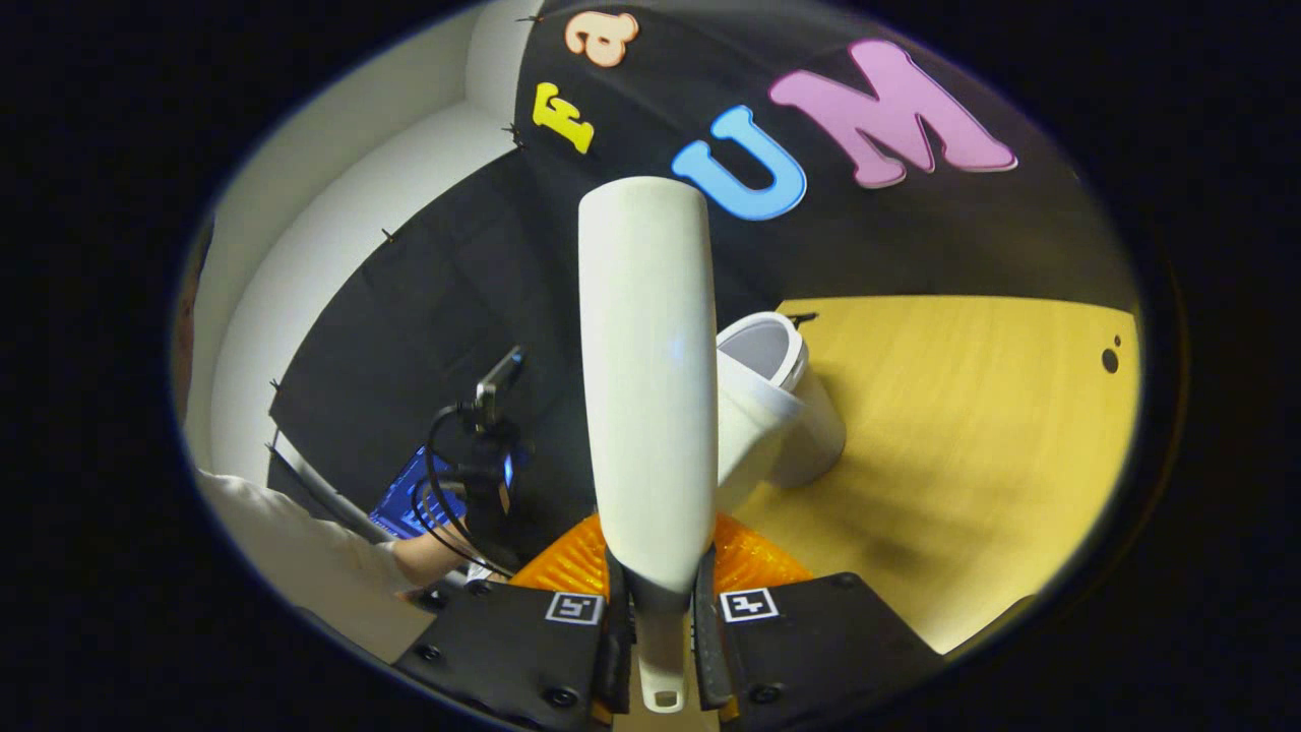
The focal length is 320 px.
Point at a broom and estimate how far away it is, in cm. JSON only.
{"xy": [644, 375], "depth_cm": 7.9}
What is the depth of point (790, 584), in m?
0.06
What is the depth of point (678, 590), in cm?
8.8
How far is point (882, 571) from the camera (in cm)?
29.4
